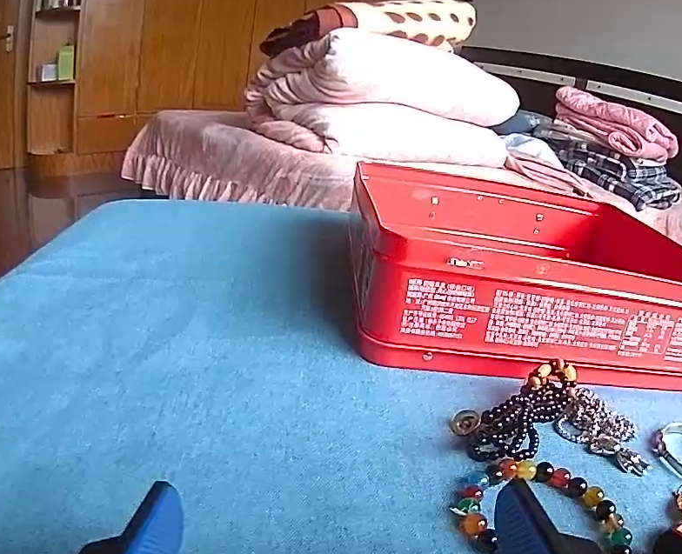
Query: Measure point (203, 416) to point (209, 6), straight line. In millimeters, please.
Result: Roughly 3561 mm
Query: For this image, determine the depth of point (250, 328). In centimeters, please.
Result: Roughly 28.6 cm
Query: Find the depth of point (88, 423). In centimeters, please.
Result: Roughly 19.2 cm
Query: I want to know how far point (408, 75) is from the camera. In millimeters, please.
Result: Roughly 1241 mm
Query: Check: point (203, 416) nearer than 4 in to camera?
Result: No
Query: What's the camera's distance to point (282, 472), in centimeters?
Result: Roughly 18.2 cm
